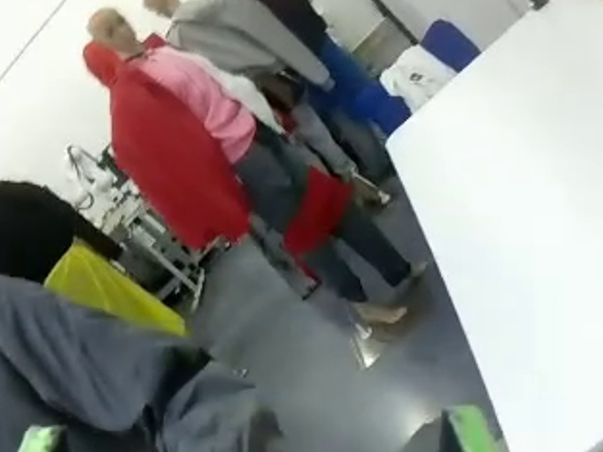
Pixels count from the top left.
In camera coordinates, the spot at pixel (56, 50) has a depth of 408.9 centimeters.
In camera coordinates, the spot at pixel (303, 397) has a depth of 278.3 centimeters.
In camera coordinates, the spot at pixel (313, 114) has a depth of 316.1 centimeters.
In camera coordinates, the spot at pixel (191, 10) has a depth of 297.2 centimeters.
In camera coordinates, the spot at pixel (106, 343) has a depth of 72.0 centimeters.
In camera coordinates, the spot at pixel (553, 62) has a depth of 126.8 centimeters.
